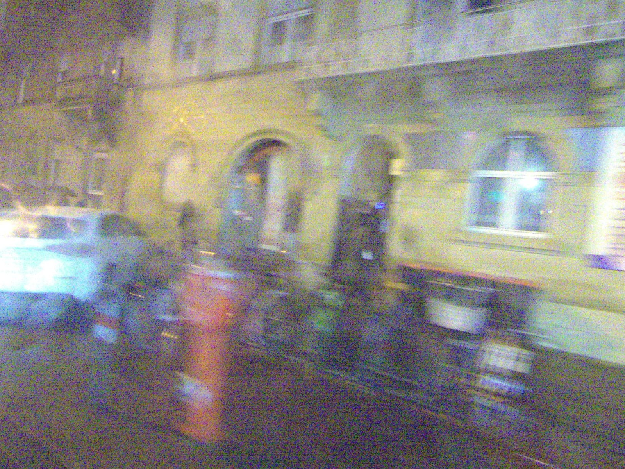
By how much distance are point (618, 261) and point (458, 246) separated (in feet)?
7.88

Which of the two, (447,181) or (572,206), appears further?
(447,181)

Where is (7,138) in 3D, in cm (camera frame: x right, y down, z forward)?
(-1476, -447, 1830)

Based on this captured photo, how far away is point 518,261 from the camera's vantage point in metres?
6.97

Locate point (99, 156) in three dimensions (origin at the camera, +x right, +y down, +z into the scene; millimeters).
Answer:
(-8160, -2858, 14595)

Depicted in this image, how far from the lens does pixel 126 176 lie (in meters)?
13.0

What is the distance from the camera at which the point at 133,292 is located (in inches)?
280

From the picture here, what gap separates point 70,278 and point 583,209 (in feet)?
25.6

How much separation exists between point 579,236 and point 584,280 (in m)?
0.71

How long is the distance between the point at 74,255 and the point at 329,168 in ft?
18.6

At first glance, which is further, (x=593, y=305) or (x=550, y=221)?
(x=550, y=221)

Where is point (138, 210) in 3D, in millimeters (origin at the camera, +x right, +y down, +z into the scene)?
(-5730, -761, 12563)

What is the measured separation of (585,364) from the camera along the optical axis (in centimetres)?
612

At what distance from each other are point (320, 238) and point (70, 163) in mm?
11788

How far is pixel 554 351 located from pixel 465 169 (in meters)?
3.40

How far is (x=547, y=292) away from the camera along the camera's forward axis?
21.9 ft

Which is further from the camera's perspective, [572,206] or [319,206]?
[319,206]

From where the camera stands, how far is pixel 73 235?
16.2 feet

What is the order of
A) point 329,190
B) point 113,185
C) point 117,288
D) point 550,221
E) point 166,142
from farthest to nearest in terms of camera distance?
point 113,185 > point 166,142 > point 329,190 > point 550,221 > point 117,288

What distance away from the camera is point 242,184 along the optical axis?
1147 cm

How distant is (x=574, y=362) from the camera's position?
602 cm

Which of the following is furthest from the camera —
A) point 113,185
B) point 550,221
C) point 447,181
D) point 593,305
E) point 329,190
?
point 113,185

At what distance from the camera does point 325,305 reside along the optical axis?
14.9 feet
